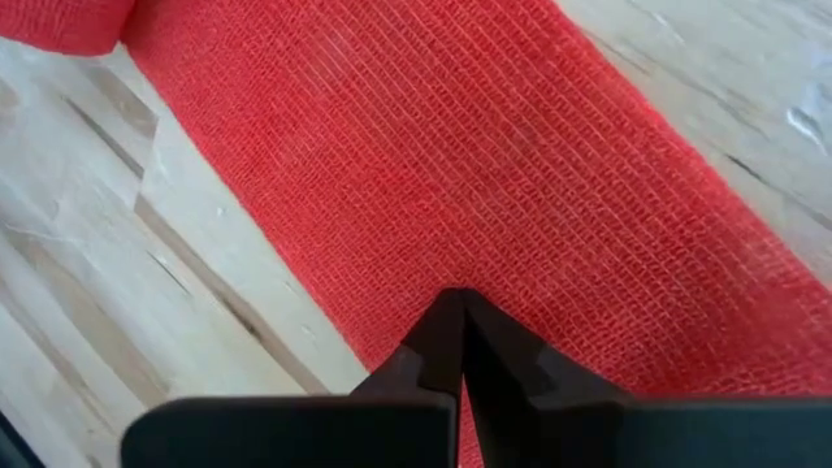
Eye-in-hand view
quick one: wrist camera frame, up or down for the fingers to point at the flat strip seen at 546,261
up

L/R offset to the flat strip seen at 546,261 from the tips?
right: 0.7 in

